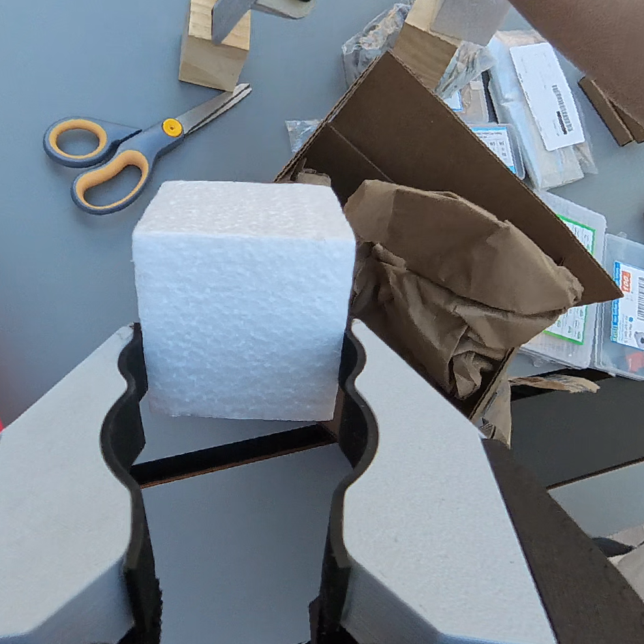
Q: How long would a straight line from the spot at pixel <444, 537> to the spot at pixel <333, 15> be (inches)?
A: They're about 23.3 in apart.
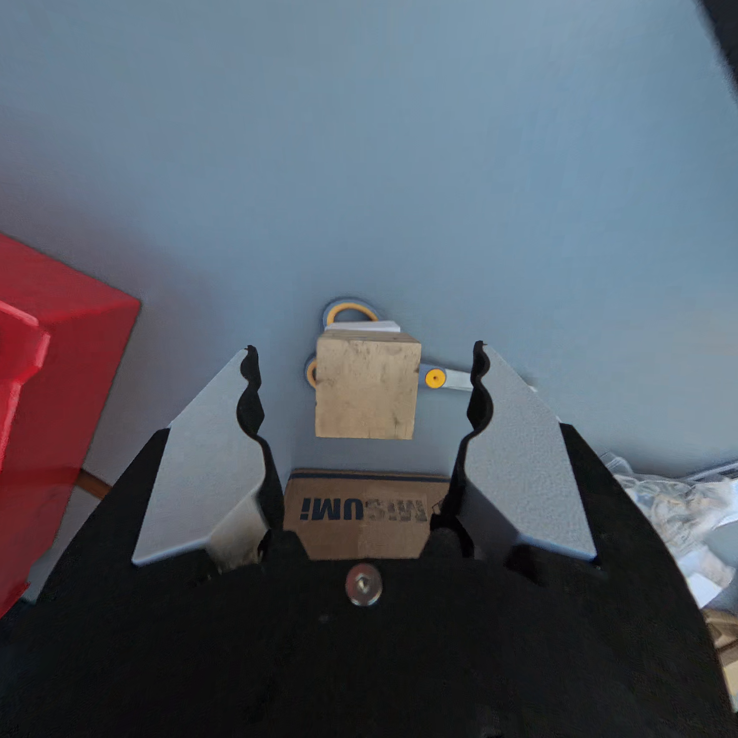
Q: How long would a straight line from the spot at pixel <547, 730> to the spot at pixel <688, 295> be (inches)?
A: They're about 14.0 in apart.
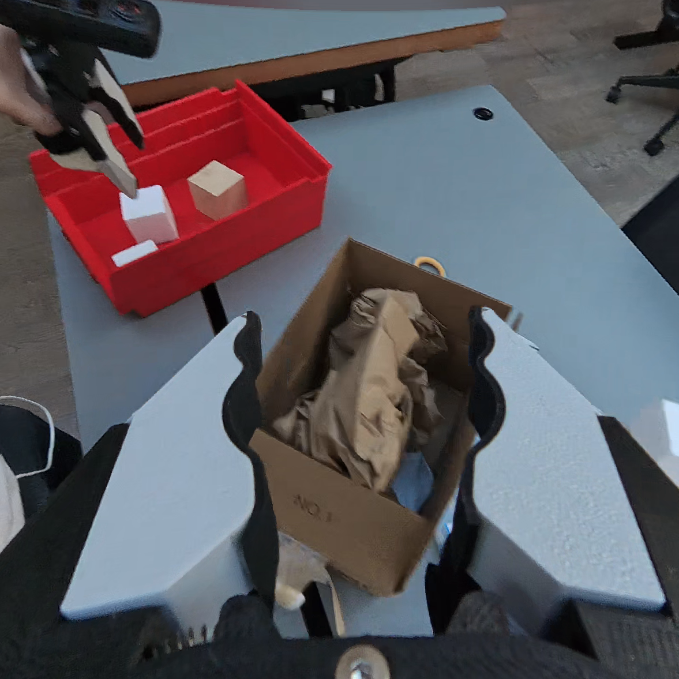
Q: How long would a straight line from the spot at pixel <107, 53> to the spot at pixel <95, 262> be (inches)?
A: They're about 12.8 in apart.
